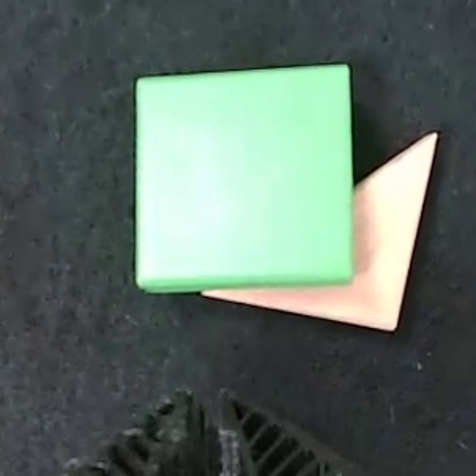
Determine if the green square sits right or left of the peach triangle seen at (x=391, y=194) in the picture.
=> Left
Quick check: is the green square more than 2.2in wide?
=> No
